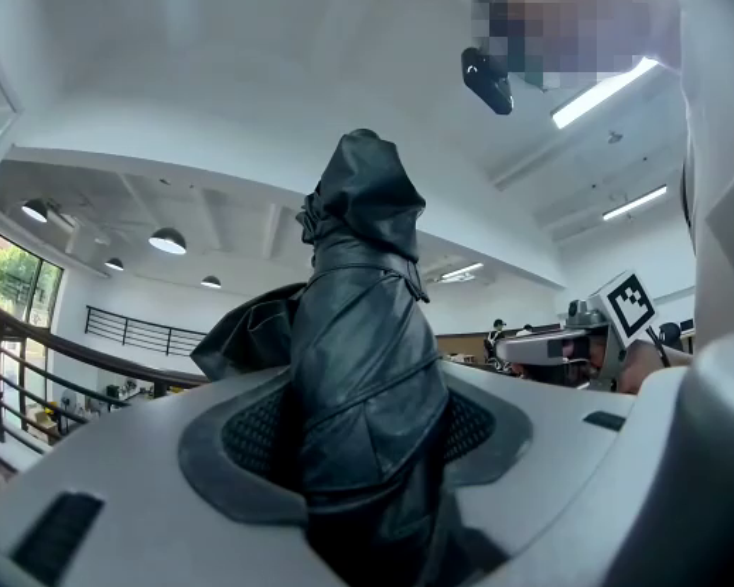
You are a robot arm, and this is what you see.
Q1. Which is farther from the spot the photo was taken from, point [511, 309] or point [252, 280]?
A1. Point [252, 280]

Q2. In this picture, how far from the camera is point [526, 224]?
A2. About 3.20 meters

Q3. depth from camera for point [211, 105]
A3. About 1.00 meters

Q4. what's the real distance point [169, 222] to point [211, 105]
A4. About 4.37 meters

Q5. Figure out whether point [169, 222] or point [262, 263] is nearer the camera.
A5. Point [169, 222]

